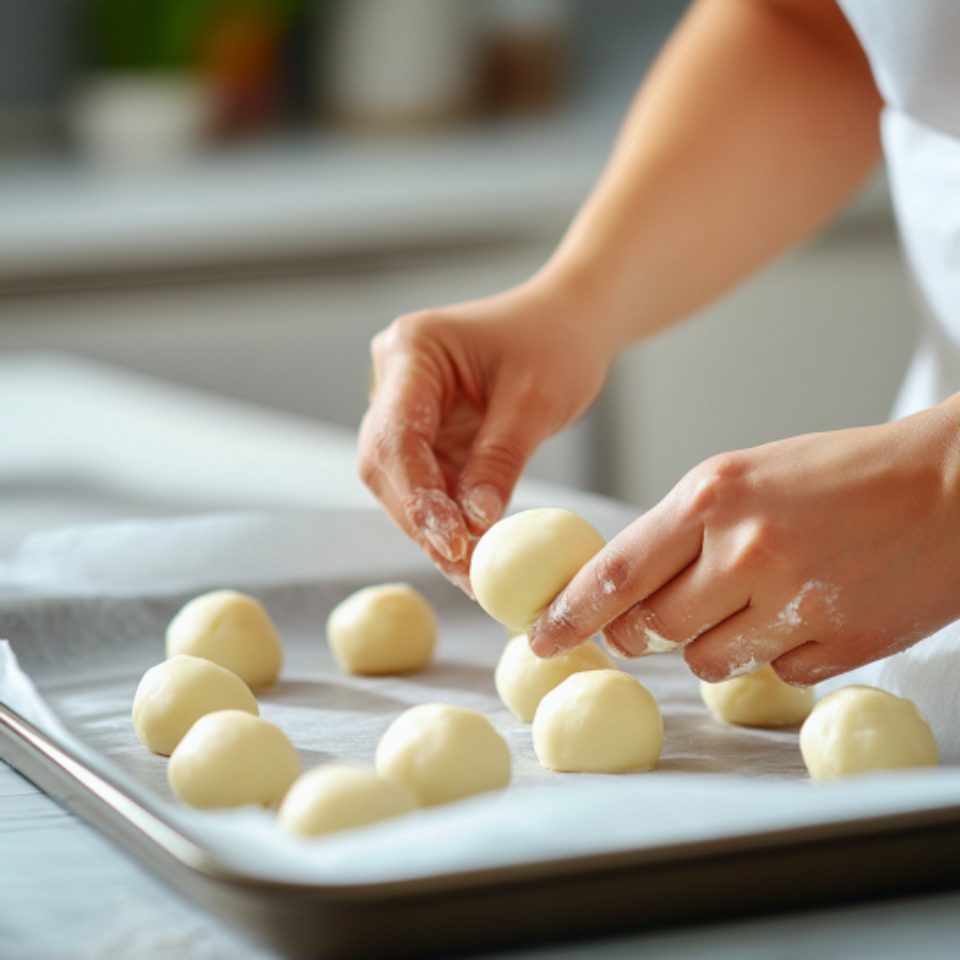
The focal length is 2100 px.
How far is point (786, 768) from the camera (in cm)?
69.4
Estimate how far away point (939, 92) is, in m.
0.783
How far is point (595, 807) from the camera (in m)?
0.568
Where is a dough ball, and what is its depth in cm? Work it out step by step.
Pixel: (865, 735)
Opposite edges: (800, 736), (932, 733)
Size in pixels = sqrt((932 - 800)^2 + (736 - 733)^2) = 132 px
Physical size ≈ 4.2 cm
Depth = focal length * physical size / size in pixels = 2100 * 4.2 / 132 = 66.8 cm
